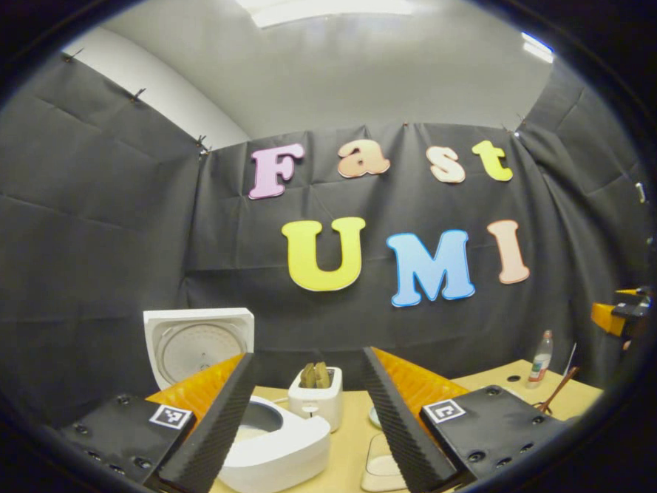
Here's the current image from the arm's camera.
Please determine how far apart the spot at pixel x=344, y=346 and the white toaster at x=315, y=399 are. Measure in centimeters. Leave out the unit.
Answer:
39.6
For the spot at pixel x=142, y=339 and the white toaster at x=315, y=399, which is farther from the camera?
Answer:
spot at pixel x=142, y=339
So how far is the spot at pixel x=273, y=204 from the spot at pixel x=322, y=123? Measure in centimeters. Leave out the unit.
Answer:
230.4
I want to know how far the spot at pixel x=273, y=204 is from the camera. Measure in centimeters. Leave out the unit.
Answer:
111.1
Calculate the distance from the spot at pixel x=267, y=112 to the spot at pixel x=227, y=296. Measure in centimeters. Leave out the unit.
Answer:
275.3
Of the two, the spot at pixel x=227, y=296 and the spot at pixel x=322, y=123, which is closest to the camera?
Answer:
spot at pixel x=227, y=296
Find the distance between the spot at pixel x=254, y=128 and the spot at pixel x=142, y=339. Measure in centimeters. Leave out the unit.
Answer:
324.4
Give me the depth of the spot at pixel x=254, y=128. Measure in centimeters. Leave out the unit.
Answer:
288.2
